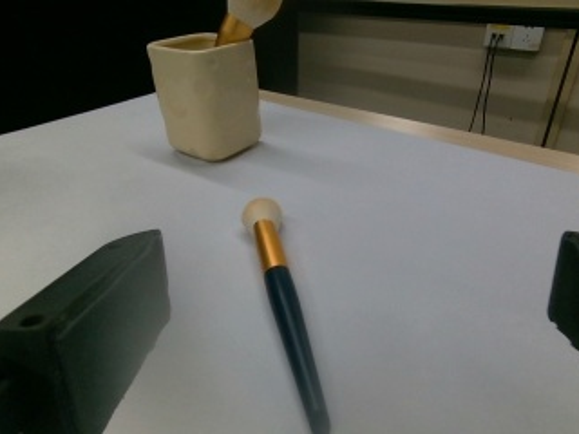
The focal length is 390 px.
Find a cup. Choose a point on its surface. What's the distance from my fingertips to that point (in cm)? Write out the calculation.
Where the fingertips would meet: at (352, 239), depth: about 11.2 cm
Cup: at (203, 75), depth: about 34.6 cm
Forward = object depth - fingertip depth = 34.6 - 11.2 = 23.4 cm
Right of the fingertips: about -11.3 cm
Down from the fingertips: about -13.1 cm
Total distance = sqrt(forward^2 + right^2 + down^2) = sqrt(23.4^2 + (-11.3)^2 + (-13.1)^2) = 29.1 cm
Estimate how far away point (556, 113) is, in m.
1.31
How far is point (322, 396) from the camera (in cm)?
17.5
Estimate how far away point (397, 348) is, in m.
0.20
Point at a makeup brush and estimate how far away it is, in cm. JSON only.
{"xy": [236, 22], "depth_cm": 36.3}
